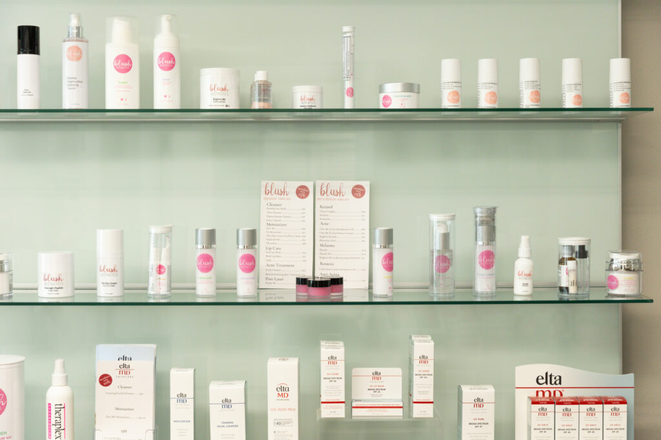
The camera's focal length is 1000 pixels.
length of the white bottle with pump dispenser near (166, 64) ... 0.17 meters
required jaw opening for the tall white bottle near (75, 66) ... 0.05 meters
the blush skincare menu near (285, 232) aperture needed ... 0.10 meters
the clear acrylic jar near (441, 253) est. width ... 0.05 meters
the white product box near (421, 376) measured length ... 0.15 meters
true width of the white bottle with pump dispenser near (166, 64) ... 0.05 meters
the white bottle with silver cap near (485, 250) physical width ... 0.04 meters
